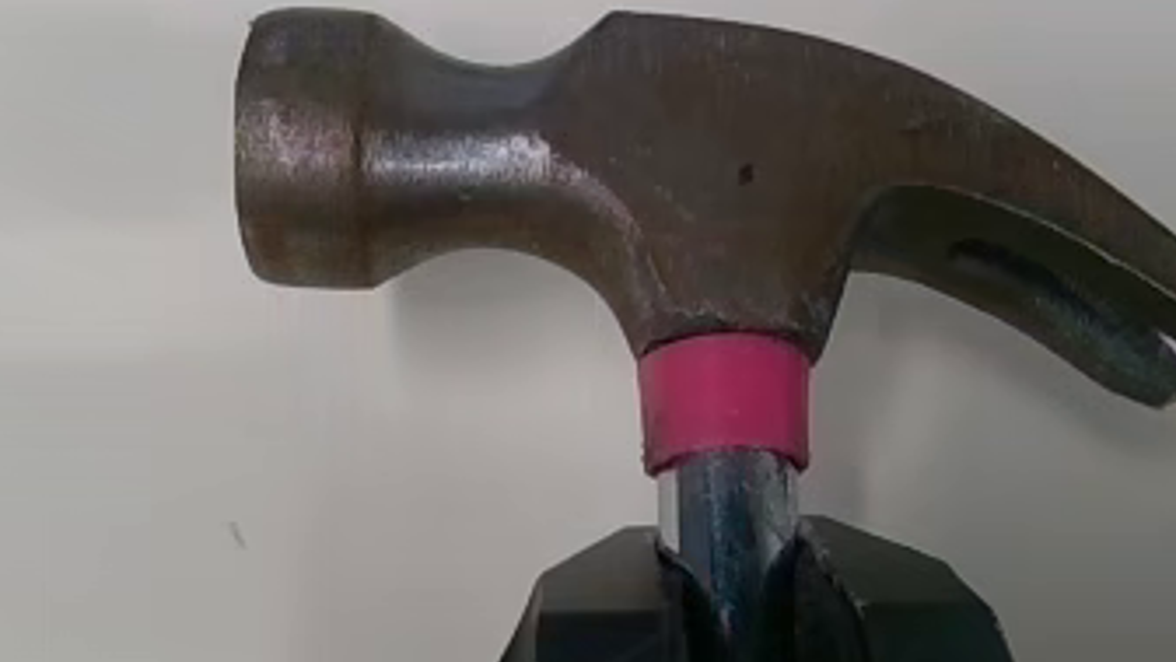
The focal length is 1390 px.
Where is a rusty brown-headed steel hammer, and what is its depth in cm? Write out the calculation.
Position in the image: (712, 169)
Edge pixels: (236, 141), (1173, 237)
Size in the image = sqrt((1173 - 236)^2 + (237 - 141)^2) = 942 px
Real size ≈ 6.8 cm
Distance from the camera = focal length * real size / size in the image = 1390 * 6.8 / 942 = 10.0 cm
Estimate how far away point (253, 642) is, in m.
0.110
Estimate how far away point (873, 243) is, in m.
0.105
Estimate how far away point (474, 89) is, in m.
0.101
